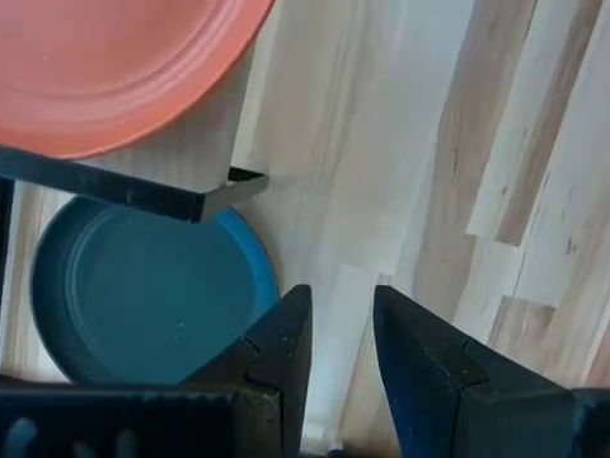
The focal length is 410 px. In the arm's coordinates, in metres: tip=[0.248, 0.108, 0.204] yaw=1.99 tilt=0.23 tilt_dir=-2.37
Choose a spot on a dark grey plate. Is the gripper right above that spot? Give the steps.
Dark grey plate: at (142, 299)
Going straight down, the gripper lands at: (347, 220)
Gap right in the picture ≈ -0.169 m
Gap up in the picture ≈ -0.066 m
Picture right, in the arm's axes = (cos(yaw), sin(yaw)) = (cos(1.99), sin(1.99)) = (-0.407, 0.913)
Picture up, in the arm's axes = (-sin(yaw), cos(yaw)) = (-0.913, -0.407)
Move = gap right × picture right + gap up × picture up = -0.169 × (-0.407, 0.913) + (-0.066) × (-0.913, -0.407) = (0.129, -0.127) m
Goal = tip + move = (0.248, 0.108) + (0.129, -0.127) = (0.377, -0.019) m
Distance to move = √(0.129² + (-0.127)²) = 0.181 m
Lined up (within 0.02 m)? 0.181 ≥ 0.02, so no
